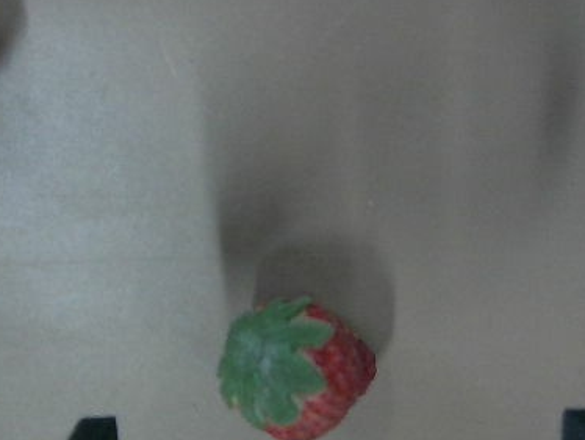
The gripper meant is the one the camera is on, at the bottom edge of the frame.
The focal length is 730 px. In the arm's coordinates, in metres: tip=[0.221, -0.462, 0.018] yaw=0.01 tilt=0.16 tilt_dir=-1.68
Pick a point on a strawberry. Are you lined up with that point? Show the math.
Strawberry: at (297, 368)
Where the gripper would land: (335, 430)
Error right in the image ≈ -0.009 m
Error up in the image ≈ 0.018 m
Image right, in the arm's axes = (cos(yaw), sin(yaw)) = (cos(0.01), sin(0.01)) = (1.000, 0.010)
Image up, in the arm's axes = (-sin(yaw), cos(yaw)) = (-0.010, 1.000)
Move = error right × image right + error up × image up = -0.009 × (1.000, 0.010) + 0.018 × (-0.010, 1.000) = (-0.009, 0.018) m
Goal = tip + move = (0.221, -0.462) + (-0.009, 0.018) = (0.212, -0.444) m
Length of the move = √((-0.009)² + 0.018²) = 0.02012 m
Lined up (within 0.02 m)? 0.02012 ≥ 0.02, so no
